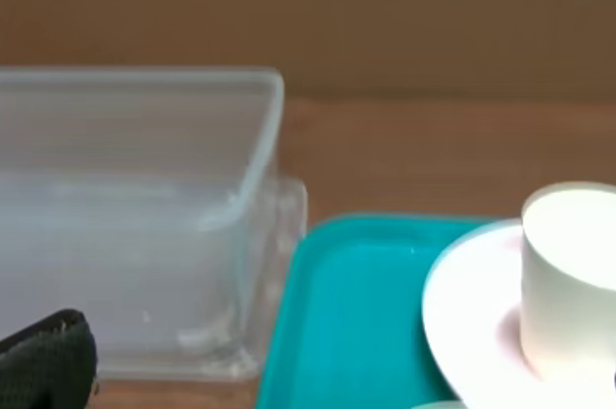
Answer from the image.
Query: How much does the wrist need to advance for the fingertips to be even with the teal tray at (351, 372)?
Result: Close to 14.0 cm.
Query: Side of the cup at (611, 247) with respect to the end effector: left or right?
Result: Should be right.
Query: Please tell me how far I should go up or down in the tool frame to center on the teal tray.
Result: 16.6 cm down relative to the gripper axis.
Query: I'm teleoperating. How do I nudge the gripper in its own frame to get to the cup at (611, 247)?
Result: It's 13.0 cm to the right, 9.7 cm down and 15.8 cm forward.
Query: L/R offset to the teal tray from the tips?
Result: 0.4 cm to the left or so.
